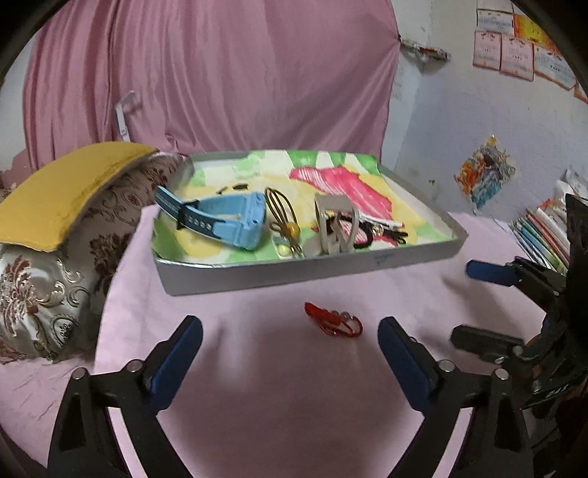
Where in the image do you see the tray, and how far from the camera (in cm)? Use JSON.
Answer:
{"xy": [294, 272], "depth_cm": 16.9}

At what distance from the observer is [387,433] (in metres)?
0.10

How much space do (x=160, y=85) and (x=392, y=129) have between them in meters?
1.42

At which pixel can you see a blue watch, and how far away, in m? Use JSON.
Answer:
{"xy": [224, 220], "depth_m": 0.167}

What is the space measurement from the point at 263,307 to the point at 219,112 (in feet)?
3.92

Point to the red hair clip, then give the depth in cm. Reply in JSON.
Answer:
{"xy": [333, 319], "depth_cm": 14.9}

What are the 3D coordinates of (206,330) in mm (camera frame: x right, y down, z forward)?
(-57, 51, 141)

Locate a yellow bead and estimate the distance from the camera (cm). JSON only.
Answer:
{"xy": [294, 230], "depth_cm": 19.2}

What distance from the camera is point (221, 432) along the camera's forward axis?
92 millimetres

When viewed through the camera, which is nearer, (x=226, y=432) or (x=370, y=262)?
(x=226, y=432)

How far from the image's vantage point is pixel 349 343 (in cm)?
14.7

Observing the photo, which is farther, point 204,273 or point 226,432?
point 204,273

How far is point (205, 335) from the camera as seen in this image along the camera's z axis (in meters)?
0.14

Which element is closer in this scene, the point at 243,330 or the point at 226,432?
the point at 226,432

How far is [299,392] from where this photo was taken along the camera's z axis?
11.8 cm

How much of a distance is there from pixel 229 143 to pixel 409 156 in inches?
45.61

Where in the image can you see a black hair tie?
[362, 235]

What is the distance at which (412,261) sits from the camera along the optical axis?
0.705ft

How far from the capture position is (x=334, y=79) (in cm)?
91.9

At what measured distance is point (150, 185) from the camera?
23.25 inches

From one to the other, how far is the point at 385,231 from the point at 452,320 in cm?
12.8

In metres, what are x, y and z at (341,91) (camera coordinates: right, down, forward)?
(0.283, -0.907, 0.976)
